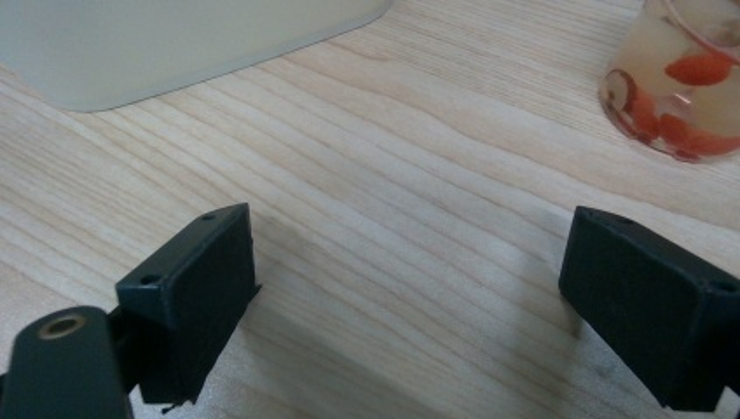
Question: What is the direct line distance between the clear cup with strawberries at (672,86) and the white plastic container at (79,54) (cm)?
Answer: About 17.1 cm.

